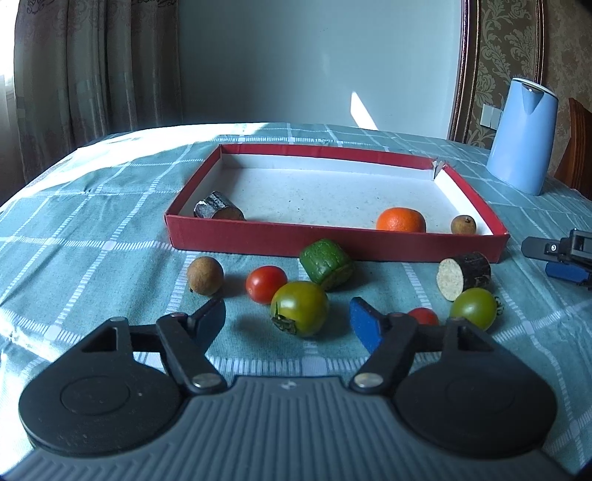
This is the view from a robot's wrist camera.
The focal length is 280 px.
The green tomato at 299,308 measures 0.032 meters across.
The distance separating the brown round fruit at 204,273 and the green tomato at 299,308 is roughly 0.067 meters.
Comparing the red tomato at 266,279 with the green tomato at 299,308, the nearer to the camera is the green tomato.
